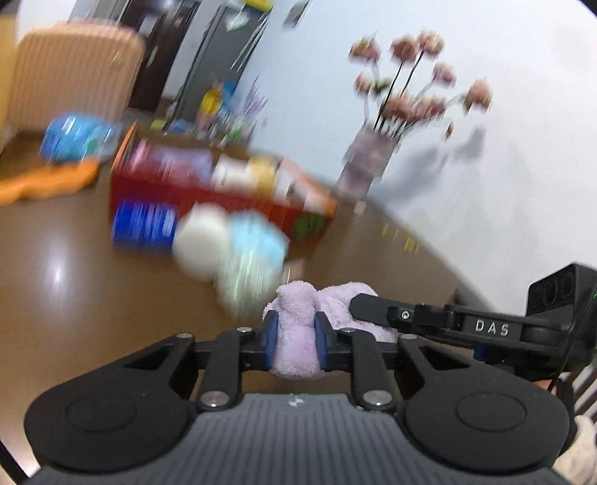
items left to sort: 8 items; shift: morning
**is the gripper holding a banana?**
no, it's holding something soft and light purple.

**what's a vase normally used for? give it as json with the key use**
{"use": "holding flowers"}

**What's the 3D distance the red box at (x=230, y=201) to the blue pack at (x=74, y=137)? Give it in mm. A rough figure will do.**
316

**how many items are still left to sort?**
there are 8 items left to sort.

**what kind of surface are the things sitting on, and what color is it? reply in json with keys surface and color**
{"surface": "table", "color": "brown"}

